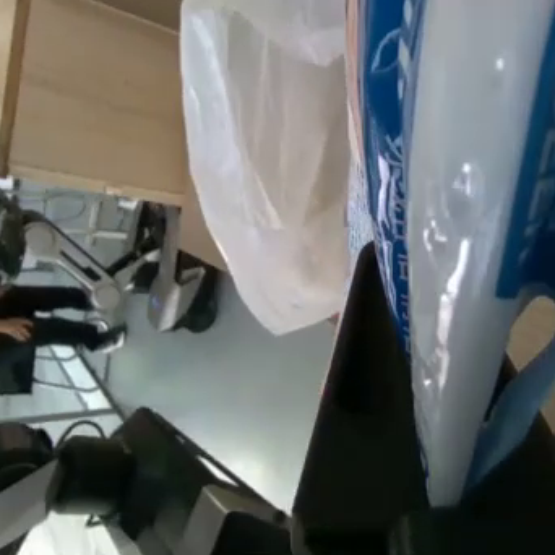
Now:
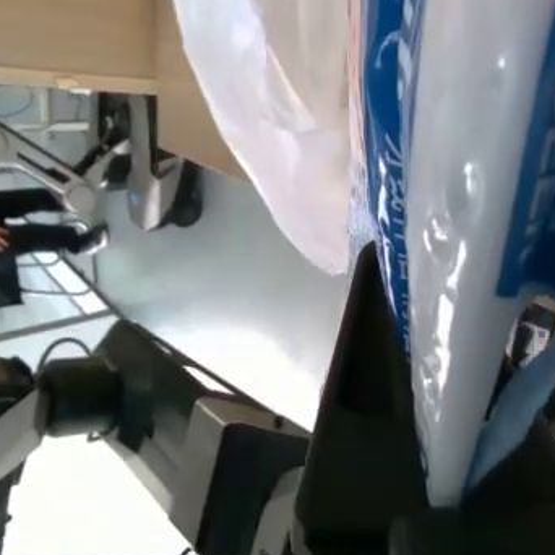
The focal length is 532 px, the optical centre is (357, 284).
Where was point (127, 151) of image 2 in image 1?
[156, 259]
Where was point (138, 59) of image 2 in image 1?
[172, 178]
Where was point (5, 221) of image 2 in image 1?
[34, 313]
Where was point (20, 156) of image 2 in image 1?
[63, 254]
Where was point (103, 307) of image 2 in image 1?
[106, 405]
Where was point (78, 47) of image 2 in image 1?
[127, 166]
